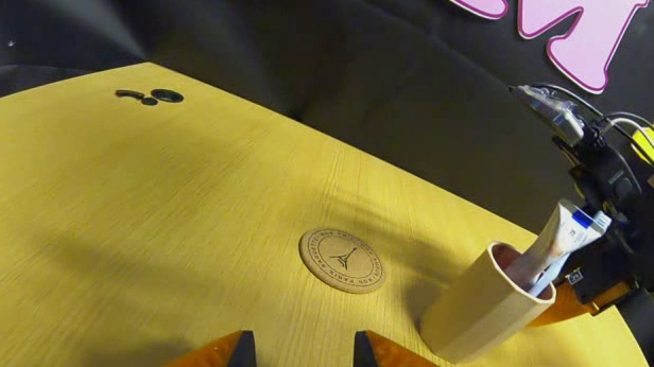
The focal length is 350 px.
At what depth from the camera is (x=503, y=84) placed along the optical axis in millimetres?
474

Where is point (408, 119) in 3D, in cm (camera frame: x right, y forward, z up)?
(13.6, 54.8, 12.2)

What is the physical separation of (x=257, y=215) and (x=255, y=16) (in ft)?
1.221

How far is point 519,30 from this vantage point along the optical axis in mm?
410

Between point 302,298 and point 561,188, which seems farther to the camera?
point 561,188

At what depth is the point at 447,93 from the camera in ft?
1.659

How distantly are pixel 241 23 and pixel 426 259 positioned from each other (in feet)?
1.572

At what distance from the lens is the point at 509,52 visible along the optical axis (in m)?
0.439

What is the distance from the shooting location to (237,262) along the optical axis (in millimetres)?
253

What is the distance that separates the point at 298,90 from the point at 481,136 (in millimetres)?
324

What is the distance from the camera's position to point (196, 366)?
104mm

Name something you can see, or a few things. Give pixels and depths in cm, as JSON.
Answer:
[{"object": "round wooden table", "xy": [58, 221], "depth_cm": 19.6}, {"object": "beige cup", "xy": [478, 308], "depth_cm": 22.2}, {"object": "round brown coaster", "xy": [343, 260], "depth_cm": 30.9}, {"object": "white toothpaste tube", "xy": [560, 242], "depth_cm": 20.2}]

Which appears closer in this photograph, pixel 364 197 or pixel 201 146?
pixel 201 146

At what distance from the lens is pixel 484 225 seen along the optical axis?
56.1 cm

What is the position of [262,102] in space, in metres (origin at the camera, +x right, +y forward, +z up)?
(-0.112, 0.574, 0.162)

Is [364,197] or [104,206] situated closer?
[104,206]

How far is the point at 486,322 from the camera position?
0.216m

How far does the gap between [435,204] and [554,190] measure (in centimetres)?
28.0
